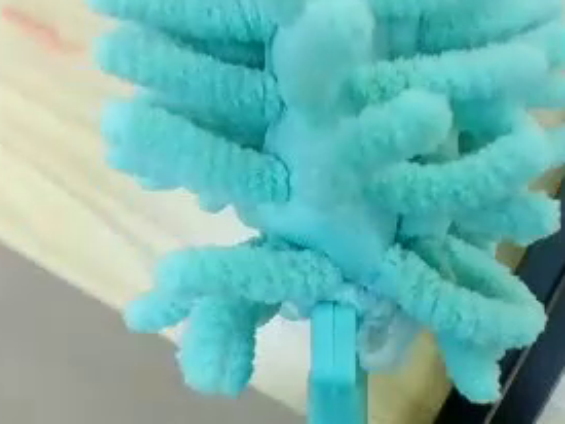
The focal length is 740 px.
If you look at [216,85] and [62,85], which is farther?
[62,85]

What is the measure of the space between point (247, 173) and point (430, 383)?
11.2cm

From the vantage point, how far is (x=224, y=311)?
12.1 centimetres

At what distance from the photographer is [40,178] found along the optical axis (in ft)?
0.737

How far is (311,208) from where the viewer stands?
0.368 ft

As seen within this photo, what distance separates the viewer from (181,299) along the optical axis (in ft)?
0.397

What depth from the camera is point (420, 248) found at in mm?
122

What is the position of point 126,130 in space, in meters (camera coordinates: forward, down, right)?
(0.113, -0.013, -0.024)

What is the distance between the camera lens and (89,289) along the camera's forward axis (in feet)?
0.727

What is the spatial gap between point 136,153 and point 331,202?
0.103ft

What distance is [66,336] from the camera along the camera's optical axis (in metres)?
0.588

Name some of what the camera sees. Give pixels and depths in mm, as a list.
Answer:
- duster [331,83]: 103 mm

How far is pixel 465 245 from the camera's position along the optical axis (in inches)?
4.92

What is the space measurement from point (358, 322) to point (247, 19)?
2.05 inches

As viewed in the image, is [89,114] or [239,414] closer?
[89,114]

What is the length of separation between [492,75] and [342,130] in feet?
0.086

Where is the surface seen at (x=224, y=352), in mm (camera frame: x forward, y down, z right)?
(122, 23, -10)
